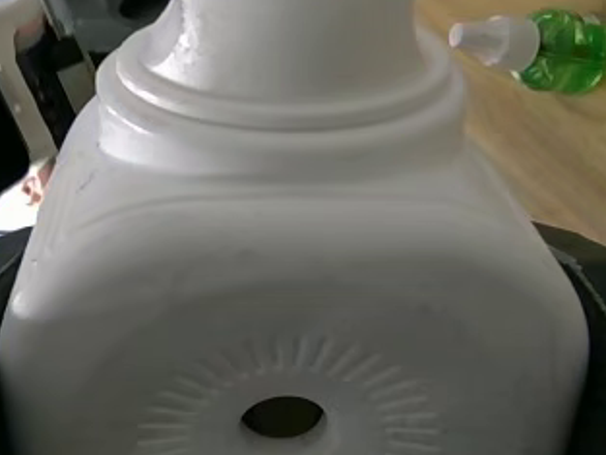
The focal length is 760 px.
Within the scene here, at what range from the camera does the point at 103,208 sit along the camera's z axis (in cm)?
6.7

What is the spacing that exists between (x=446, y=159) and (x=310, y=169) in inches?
0.56

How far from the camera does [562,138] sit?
19.11 inches

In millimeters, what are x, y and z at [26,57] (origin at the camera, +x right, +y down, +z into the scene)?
(-79, -48, 204)

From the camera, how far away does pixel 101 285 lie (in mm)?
64

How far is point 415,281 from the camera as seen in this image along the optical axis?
0.222 feet

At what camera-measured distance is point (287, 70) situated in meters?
0.066

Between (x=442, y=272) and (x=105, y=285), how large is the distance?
2.9cm

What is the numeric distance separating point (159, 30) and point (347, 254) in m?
0.030

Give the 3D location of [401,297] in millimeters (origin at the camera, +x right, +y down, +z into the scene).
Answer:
(8, 6, 68)

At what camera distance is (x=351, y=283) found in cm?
6.7

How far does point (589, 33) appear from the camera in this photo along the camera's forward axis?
427 millimetres

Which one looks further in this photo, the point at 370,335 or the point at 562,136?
the point at 562,136

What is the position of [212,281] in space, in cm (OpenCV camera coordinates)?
(-0.8, 0.5, 6.5)

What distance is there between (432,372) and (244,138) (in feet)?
0.092

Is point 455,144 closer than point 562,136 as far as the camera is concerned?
Yes

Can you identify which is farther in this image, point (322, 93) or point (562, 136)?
point (562, 136)

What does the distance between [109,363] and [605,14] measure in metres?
0.450

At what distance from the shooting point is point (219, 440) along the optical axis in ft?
0.251

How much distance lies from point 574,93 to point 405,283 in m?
0.423

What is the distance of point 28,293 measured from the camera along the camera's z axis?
66 mm
